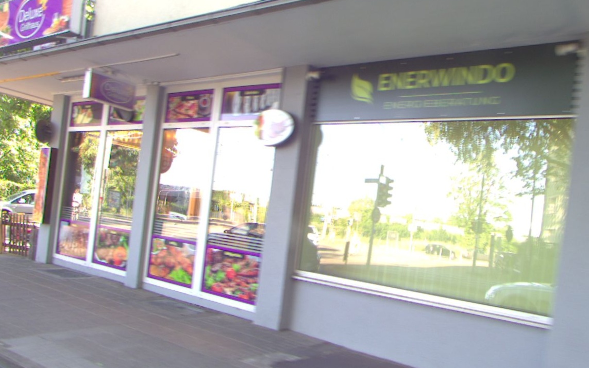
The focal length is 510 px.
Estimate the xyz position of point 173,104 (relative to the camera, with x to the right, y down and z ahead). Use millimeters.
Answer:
(-1842, -1159, 8294)

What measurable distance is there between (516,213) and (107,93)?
590cm

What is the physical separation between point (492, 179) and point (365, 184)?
1.64 meters

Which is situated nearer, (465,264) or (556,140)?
(556,140)

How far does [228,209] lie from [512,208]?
8361 millimetres

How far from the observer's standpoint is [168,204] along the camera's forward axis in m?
8.48

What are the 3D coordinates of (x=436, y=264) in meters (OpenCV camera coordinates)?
(1.63, 0.89, 5.66)

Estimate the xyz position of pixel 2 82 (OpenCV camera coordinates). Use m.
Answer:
(-5.31, -1.75, 10.21)

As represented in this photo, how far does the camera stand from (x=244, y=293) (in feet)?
22.1

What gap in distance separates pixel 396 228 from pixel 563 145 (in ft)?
6.79

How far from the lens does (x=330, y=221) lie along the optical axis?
22.2ft

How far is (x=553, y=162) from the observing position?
496cm

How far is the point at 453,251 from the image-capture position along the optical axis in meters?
5.55

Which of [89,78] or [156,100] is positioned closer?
[89,78]

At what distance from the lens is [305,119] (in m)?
6.32

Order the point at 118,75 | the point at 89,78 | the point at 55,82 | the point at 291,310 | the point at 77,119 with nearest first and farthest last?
the point at 291,310, the point at 89,78, the point at 118,75, the point at 55,82, the point at 77,119

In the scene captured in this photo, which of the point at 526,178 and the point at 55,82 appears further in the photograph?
the point at 55,82

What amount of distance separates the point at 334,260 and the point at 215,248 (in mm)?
1767

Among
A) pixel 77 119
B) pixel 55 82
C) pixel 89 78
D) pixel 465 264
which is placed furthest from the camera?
pixel 77 119

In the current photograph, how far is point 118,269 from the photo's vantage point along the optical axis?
8.80m

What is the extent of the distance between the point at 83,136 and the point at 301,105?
604cm

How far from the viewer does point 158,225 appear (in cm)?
830

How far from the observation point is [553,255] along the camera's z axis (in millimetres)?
4852
